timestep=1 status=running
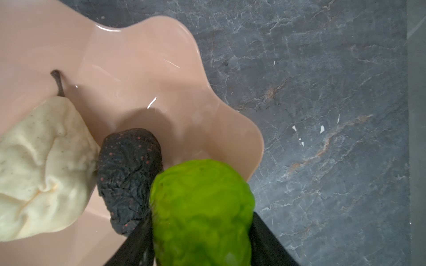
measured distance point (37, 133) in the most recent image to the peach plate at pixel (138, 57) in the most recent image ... 8.1 cm
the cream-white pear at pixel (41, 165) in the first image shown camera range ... 9.1 cm
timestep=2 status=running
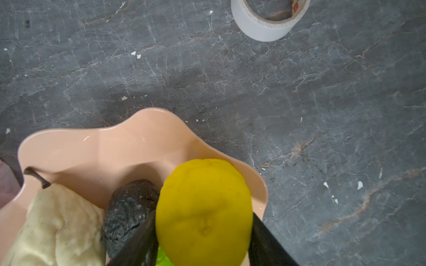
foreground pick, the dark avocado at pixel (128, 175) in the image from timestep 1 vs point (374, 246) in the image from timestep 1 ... The dark avocado at pixel (128, 175) in the image from timestep 1
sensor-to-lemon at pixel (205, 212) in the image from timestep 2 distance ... 7.7 cm
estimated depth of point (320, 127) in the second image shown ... 19.8 cm
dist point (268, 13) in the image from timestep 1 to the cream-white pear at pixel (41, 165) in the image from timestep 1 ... 26.7 cm
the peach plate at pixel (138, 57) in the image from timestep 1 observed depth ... 11.8 cm
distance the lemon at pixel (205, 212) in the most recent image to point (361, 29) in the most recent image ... 30.4 cm
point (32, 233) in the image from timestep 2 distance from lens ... 10.6 cm
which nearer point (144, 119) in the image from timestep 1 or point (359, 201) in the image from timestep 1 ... Point (144, 119) in the image from timestep 1
